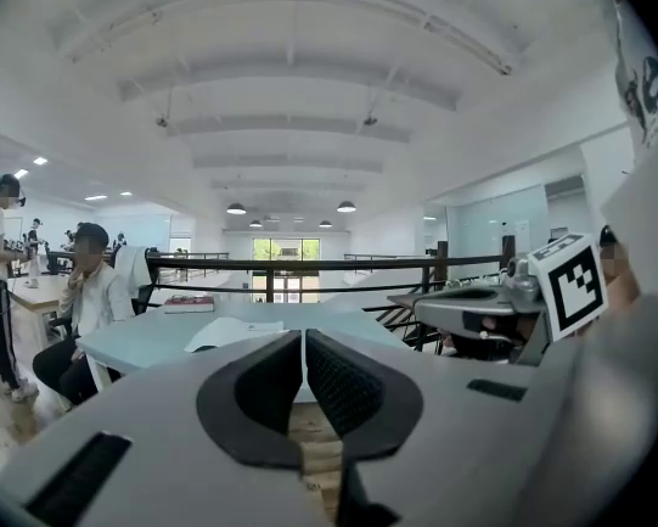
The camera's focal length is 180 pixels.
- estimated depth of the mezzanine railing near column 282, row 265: 137cm
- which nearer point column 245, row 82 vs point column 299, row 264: point column 299, row 264
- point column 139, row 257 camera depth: 97cm
